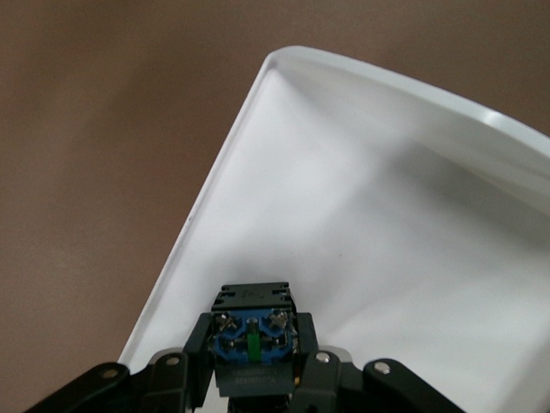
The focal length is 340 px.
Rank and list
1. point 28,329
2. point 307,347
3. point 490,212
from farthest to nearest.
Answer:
point 28,329 > point 490,212 > point 307,347

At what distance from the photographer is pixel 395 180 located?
0.524ft

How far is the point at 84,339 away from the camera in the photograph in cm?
38.6

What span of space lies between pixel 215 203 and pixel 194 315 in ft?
0.189

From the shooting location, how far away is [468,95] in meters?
0.356

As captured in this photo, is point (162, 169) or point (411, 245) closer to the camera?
point (411, 245)

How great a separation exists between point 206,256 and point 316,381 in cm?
8.5

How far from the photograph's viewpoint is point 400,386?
0.323ft

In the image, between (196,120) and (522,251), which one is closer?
(522,251)

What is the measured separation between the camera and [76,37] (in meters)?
0.335

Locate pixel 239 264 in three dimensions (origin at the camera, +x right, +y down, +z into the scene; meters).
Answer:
(-0.018, 0.029, 0.167)

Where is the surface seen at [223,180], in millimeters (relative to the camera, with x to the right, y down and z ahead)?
(-24, -12, 158)

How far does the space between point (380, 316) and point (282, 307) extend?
63mm

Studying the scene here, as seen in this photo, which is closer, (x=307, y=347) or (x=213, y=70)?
(x=307, y=347)

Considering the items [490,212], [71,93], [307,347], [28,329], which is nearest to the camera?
[307,347]

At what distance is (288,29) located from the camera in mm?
340

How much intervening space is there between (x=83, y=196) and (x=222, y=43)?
21.9 centimetres

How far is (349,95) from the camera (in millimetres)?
134

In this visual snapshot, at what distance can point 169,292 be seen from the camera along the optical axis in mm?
168

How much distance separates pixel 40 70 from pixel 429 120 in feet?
1.250

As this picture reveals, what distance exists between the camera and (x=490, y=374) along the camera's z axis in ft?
0.557

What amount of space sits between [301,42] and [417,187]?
0.803ft

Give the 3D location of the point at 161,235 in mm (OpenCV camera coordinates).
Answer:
(-125, 32, 370)
